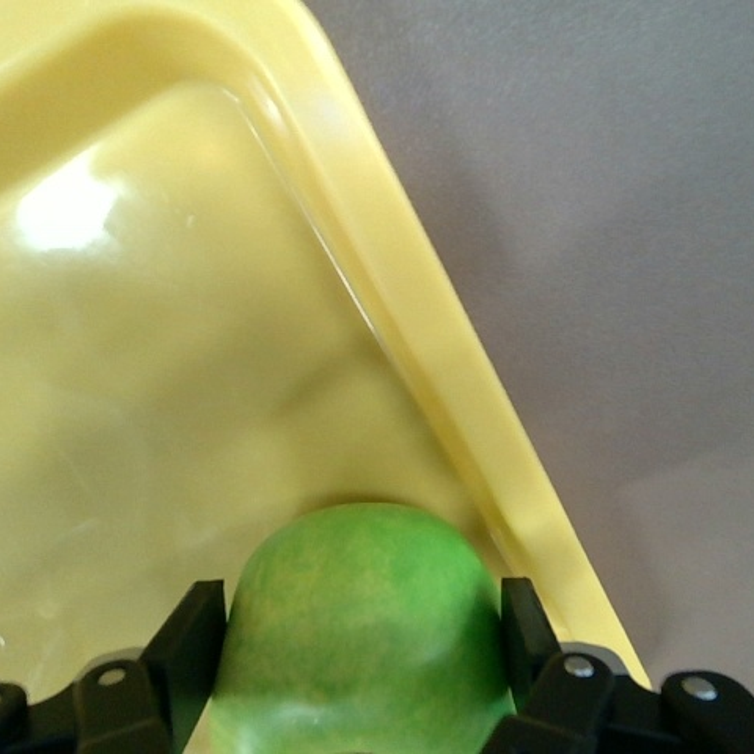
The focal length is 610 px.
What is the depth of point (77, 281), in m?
0.154
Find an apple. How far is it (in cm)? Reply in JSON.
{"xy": [362, 644], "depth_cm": 12.4}
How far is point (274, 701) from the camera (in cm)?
12.2
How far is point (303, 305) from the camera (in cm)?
15.8
